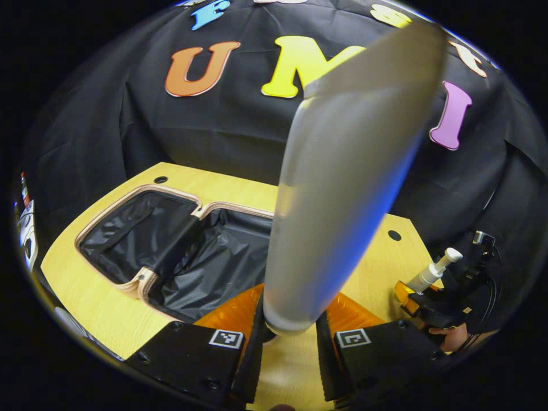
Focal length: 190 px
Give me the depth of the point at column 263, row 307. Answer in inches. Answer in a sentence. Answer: From the lens, the point at column 263, row 307 is about 3.9 inches away.
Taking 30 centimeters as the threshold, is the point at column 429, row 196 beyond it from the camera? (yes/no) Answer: yes
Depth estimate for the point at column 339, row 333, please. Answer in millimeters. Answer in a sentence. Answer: The point at column 339, row 333 appears at a camera distance of 62 millimeters.
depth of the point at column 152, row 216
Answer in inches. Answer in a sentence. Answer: The point at column 152, row 216 has a depth from the camera of 13.6 inches.
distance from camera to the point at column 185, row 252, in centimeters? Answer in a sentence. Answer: Seen from the camera, the point at column 185, row 252 lies at a depth of 30.0 centimeters.
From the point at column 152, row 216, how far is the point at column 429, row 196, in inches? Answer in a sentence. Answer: The 3D distance between the point at column 152, row 216 and the point at column 429, row 196 comes to 33.8 inches.
